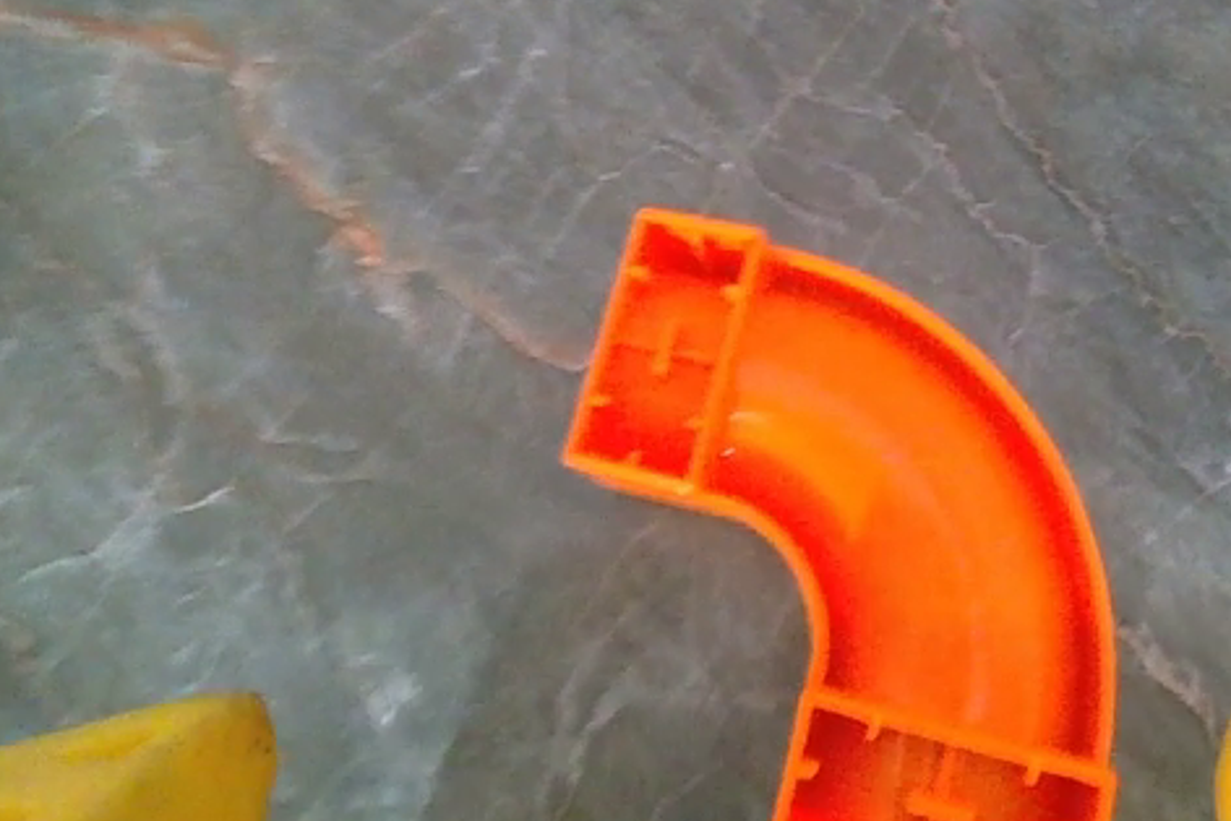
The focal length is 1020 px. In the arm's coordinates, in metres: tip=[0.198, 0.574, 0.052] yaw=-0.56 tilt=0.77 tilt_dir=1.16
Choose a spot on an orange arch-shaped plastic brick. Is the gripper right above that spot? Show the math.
Orange arch-shaped plastic brick: at (854, 590)
Where the gripper would land: (768, 737)
Offset right in the image ~ 0.009 m
Offset up in the image ~ 0.015 m
Image right, in the arm's axes = (cos(yaw), sin(yaw)) = (cos(-0.56), sin(-0.56)) = (0.847, -0.531)
Image up, in the arm's axes = (-sin(yaw), cos(yaw)) = (0.531, 0.847)
Move = offset right * image right + offset up * image up = 0.009 * (0.847, -0.531) + 0.015 * (0.531, 0.847) = (0.016, 0.008) m
New position = tip + move = (0.198, 0.574) + (0.016, 0.008) = (0.214, 0.582) m
Distance to move = sqrt(0.016**2 + 0.008**2) = 0.018 m
Lined up (within 0.02 m)? 0.018 < 0.02, so yes
